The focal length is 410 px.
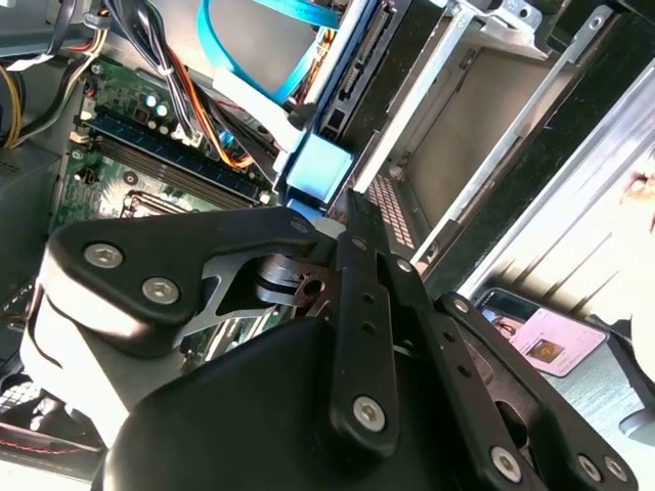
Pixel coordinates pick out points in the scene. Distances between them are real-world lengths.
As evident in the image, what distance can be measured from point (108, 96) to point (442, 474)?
1.098 ft

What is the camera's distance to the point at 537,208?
1.204ft

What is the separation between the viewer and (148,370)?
70mm

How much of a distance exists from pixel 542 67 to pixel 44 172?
13.93 inches

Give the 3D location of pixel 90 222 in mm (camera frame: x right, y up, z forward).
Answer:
(-46, 4, 78)

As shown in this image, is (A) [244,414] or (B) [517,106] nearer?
(A) [244,414]

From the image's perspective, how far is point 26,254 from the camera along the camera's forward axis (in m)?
0.351

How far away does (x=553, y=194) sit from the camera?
1.184 feet

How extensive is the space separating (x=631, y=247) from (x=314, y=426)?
0.428m

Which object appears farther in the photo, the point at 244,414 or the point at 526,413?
the point at 526,413

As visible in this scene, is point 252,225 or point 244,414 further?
point 252,225

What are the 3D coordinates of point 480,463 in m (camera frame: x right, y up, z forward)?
(0.024, -0.035, 0.063)

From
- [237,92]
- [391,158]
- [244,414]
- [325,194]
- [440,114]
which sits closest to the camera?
[244,414]

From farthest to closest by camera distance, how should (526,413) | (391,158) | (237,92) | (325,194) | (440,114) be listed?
(391,158), (440,114), (325,194), (237,92), (526,413)

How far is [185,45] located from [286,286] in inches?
10.40

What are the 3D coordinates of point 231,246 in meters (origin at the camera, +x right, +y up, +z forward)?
(-0.022, -0.001, 0.095)

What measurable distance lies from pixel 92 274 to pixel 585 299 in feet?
1.542

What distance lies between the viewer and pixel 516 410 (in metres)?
0.097

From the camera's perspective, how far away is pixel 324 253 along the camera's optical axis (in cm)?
12.2

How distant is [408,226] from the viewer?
10.23 inches

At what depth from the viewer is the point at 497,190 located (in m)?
0.170

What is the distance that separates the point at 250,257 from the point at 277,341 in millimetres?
28

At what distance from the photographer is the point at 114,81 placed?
11.77 inches
